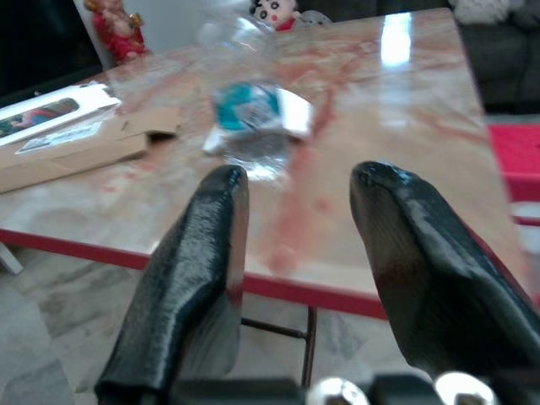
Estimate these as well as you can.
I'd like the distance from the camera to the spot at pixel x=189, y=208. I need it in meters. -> 0.069 meters.
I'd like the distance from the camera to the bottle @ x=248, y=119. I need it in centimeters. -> 24.9 centimeters.
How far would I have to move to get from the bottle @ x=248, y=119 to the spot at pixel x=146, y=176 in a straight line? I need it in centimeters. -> 12.2 centimeters.
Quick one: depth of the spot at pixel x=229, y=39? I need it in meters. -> 0.228 meters.
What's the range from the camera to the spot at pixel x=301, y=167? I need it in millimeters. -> 276 millimeters.
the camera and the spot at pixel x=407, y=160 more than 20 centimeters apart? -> Yes.
